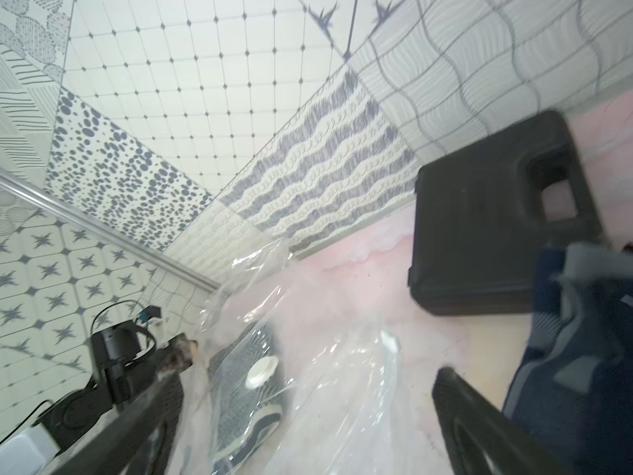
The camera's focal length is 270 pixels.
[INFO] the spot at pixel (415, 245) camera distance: 385 mm
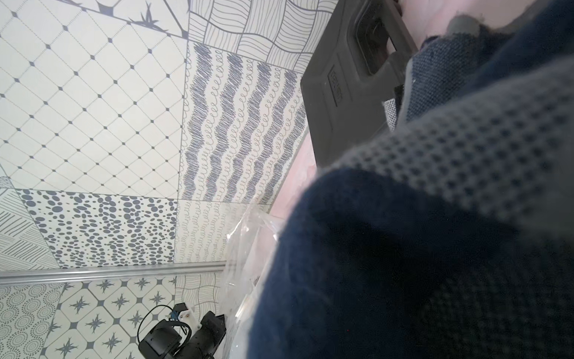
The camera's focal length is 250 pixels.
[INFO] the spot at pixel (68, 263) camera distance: 819 mm
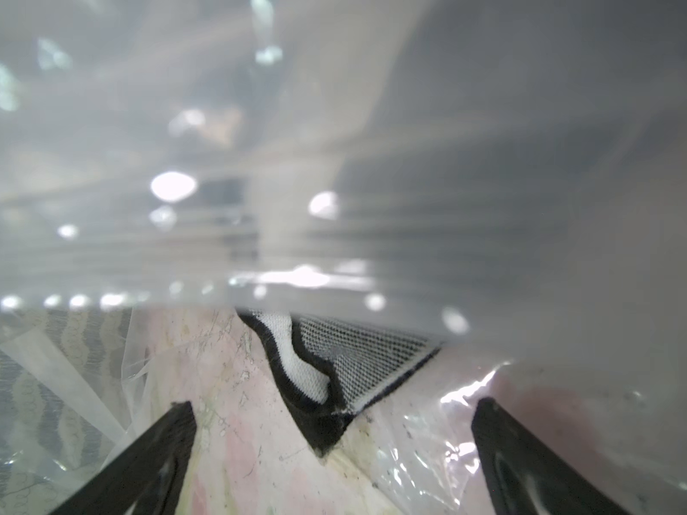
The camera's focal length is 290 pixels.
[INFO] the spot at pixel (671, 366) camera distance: 79 mm
